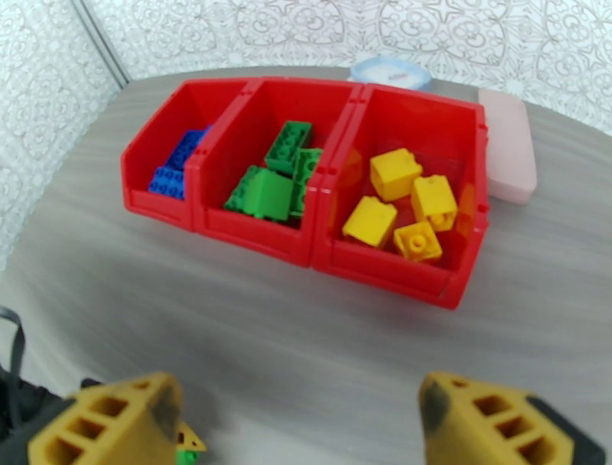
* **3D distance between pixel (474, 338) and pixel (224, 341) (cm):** 21.4
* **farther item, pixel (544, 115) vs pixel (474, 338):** pixel (544, 115)
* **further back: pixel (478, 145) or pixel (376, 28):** pixel (376, 28)
